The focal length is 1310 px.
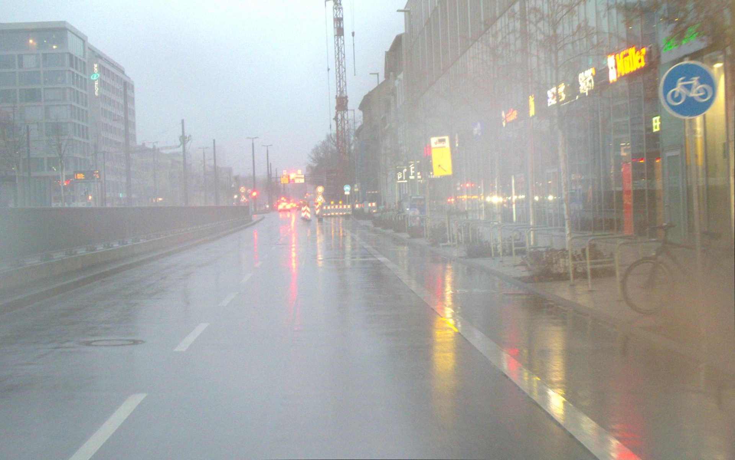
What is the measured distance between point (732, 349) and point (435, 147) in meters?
29.2

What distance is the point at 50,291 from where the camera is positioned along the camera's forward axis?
22197 millimetres

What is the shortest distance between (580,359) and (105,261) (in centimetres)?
1726

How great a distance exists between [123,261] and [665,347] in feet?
64.9

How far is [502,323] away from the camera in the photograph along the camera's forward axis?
42306 mm

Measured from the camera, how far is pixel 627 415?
1395 cm

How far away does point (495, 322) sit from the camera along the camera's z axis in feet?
139

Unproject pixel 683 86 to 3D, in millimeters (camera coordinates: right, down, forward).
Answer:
(3354, -1456, 13816)

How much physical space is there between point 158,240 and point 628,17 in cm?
2768

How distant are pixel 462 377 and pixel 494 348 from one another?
1.39m

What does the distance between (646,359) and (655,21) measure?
354 cm

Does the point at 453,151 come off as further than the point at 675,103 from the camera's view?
Yes

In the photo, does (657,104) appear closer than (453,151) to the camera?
Yes

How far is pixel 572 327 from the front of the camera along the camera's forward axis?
14.0m

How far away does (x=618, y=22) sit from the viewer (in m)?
13.9

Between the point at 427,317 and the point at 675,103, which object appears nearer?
the point at 675,103

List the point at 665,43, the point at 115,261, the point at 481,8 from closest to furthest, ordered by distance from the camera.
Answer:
the point at 665,43 < the point at 115,261 < the point at 481,8

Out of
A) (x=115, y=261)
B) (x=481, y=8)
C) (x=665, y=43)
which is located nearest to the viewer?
(x=665, y=43)

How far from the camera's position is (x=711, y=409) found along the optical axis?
45.1 ft

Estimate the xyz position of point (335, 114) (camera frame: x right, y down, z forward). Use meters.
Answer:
(-0.96, -3.58, 42.43)

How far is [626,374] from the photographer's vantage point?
45.9 feet

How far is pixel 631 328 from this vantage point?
1600cm

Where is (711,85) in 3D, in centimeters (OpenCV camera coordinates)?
(364, -146, 1378)
